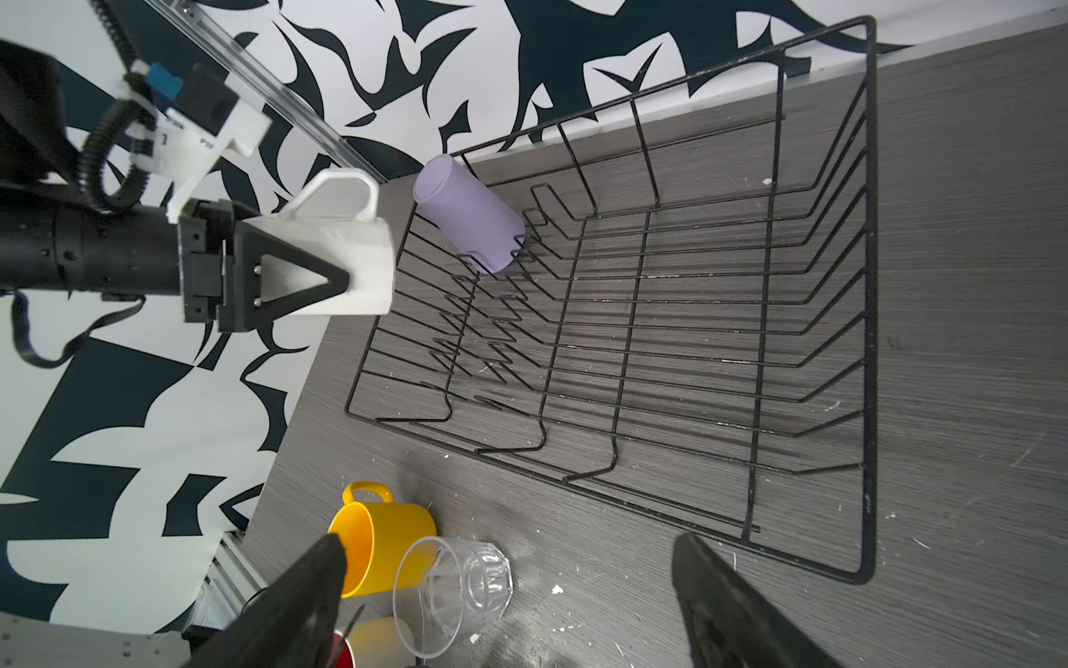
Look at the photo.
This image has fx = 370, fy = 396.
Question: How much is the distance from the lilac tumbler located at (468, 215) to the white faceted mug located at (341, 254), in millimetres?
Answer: 158 millimetres.

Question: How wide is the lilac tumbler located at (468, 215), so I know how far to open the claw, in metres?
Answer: 0.071 metres.

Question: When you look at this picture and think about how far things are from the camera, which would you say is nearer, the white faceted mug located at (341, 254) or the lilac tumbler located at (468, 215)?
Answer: The white faceted mug.

